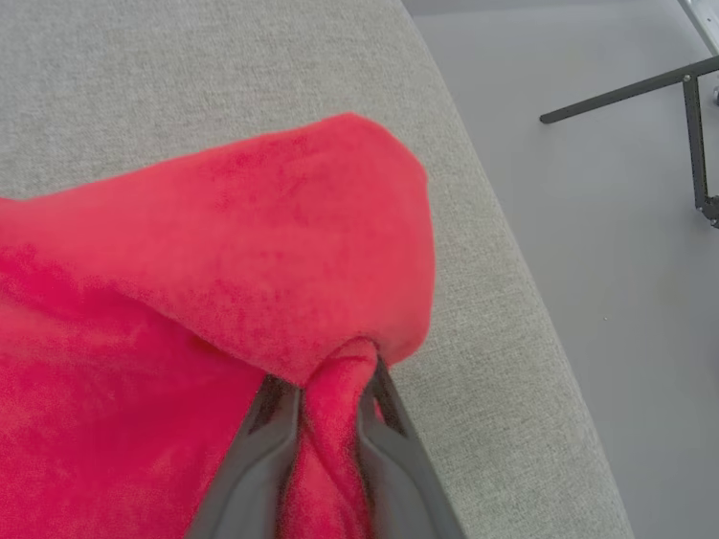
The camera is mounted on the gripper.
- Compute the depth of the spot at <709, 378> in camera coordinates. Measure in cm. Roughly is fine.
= 85
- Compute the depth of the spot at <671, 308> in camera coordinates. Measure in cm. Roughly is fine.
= 86
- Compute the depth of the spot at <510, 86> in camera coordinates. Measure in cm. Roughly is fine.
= 91
